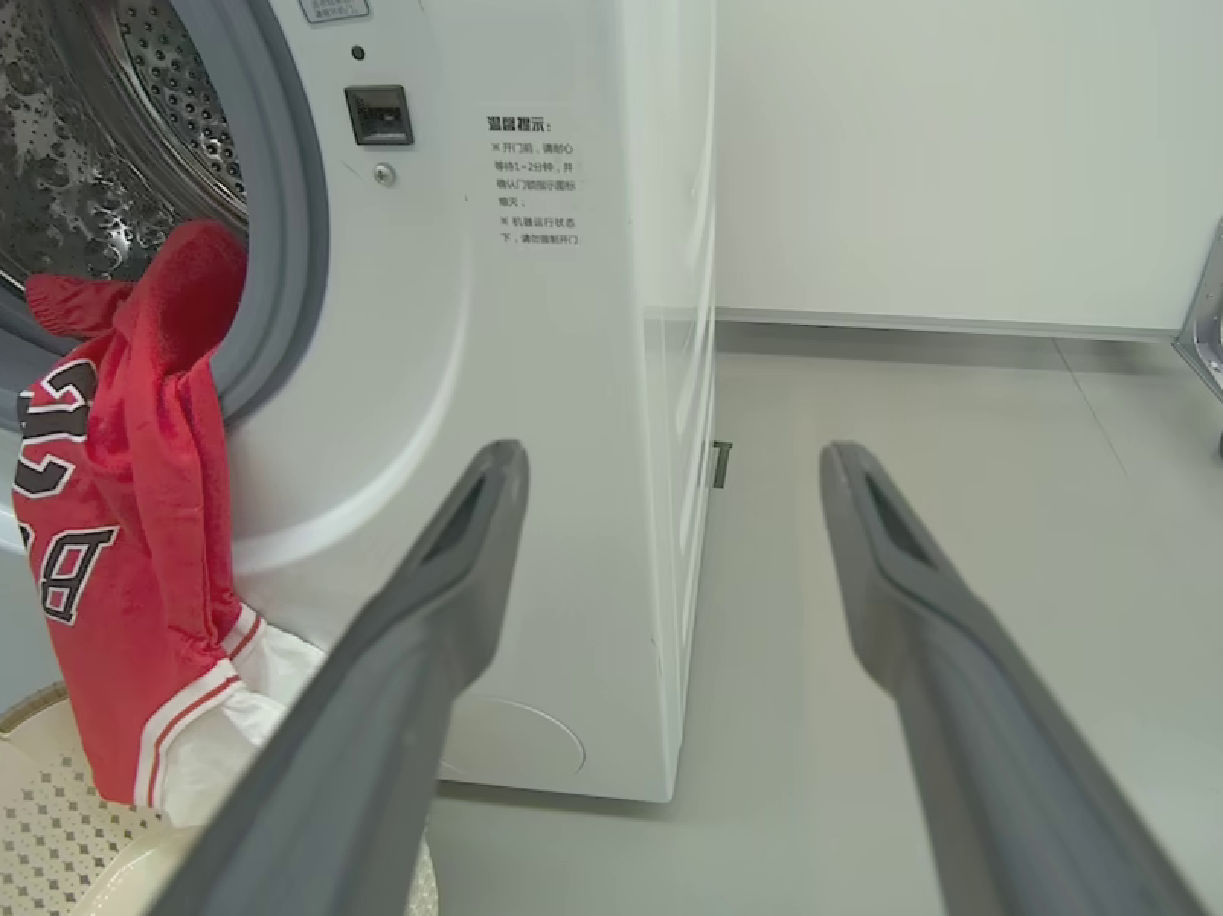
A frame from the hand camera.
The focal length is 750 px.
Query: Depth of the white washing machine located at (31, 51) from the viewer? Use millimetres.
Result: 567 millimetres
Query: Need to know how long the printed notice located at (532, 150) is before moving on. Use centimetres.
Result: 4.4 centimetres
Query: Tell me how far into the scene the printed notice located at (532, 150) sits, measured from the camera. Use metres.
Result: 0.249 metres
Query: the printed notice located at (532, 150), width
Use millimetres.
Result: 31 millimetres
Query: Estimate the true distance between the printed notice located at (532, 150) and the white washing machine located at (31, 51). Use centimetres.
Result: 58.5 centimetres
